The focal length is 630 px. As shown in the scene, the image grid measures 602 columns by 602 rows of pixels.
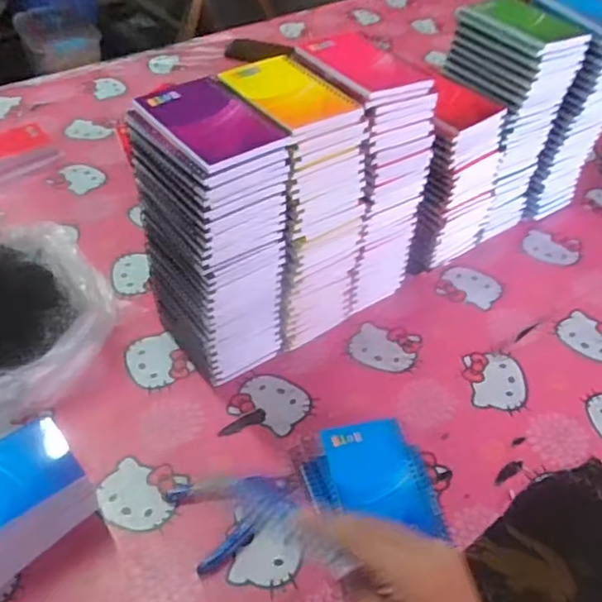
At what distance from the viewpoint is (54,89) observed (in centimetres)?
119.4

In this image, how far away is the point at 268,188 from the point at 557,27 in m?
0.456

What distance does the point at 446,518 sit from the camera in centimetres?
60.8

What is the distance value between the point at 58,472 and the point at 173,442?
0.136m

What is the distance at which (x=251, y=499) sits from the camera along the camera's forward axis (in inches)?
24.14

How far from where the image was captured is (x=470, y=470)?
0.651 meters

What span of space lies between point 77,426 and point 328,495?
27.6 cm

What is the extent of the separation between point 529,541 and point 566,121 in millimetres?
535

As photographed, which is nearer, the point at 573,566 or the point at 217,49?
the point at 573,566

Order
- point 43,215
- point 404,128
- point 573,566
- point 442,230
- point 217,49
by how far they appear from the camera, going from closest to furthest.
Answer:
point 573,566 → point 404,128 → point 442,230 → point 43,215 → point 217,49

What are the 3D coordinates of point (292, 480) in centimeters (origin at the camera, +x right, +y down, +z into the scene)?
(-0.9, 17.8, 62.9)

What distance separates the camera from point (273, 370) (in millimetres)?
737

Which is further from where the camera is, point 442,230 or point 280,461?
point 442,230

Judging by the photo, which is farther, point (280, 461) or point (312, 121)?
point (280, 461)

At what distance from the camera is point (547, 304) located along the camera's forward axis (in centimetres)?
83.6

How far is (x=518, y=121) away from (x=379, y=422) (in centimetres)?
41.5

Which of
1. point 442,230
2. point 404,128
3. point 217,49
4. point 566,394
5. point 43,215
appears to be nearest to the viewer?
point 404,128

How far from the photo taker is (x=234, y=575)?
1.850 feet

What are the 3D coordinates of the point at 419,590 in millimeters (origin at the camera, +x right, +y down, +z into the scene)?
(68, 167, 364)

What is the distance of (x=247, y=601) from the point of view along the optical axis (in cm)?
55.1

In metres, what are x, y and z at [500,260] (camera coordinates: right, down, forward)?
(0.282, -0.057, 0.893)

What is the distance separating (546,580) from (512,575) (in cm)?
3.0

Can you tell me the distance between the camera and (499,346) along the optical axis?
2.527 ft
